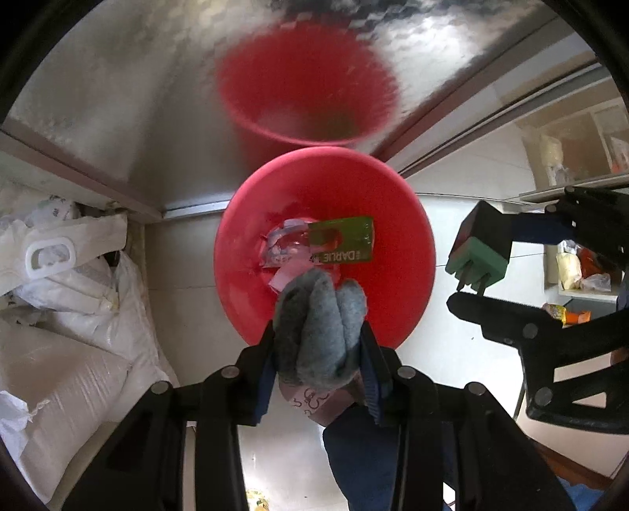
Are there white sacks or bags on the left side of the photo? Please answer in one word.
Yes
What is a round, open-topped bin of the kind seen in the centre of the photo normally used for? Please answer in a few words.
Holding rubbish
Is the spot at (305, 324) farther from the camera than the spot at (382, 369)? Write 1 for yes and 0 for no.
1
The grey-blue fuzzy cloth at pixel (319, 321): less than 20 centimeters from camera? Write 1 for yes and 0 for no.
1
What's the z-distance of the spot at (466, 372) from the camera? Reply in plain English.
The distance between the lens and the spot at (466, 372) is 54.8 centimeters.
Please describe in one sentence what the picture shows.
A black gripper holds a grey fuzzy cloth over a red bin containing some discarded packaging, with white sacks on the left and a shiny metallic surface behind the bin.
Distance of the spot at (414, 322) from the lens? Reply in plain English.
Along the camera's viewing axis, the spot at (414, 322) is 19.3 centimeters out.
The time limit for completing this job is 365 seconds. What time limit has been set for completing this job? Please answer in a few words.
365 seconds
